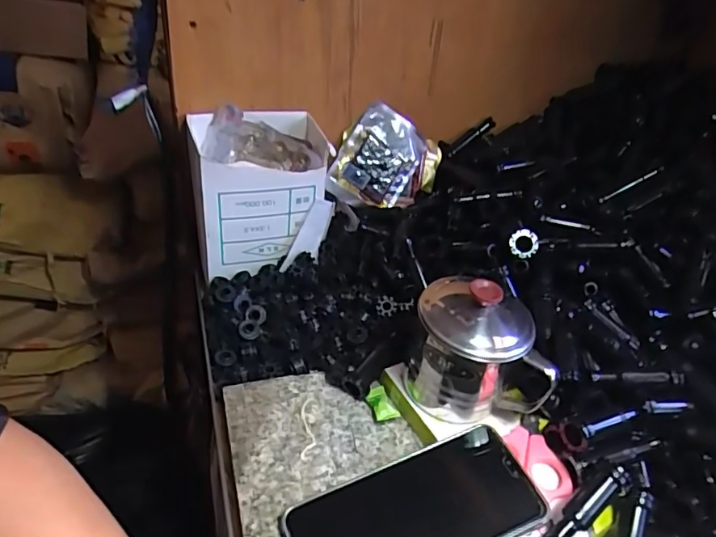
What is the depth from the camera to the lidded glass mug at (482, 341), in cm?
38.4
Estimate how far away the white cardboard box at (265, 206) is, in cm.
50.4
